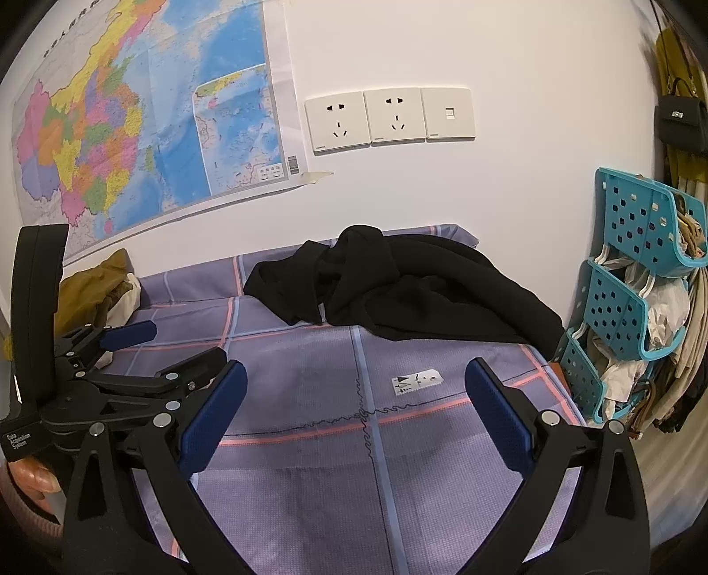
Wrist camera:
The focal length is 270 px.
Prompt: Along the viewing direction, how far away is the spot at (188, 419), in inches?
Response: 2.7 inches.

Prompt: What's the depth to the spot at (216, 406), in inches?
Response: 3.2 inches.

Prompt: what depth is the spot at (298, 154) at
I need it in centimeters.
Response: 39.3 centimeters.

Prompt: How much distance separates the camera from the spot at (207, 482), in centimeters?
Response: 17.0 centimeters.

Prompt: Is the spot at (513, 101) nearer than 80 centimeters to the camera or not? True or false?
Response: True.

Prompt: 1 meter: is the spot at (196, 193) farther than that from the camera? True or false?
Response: False.

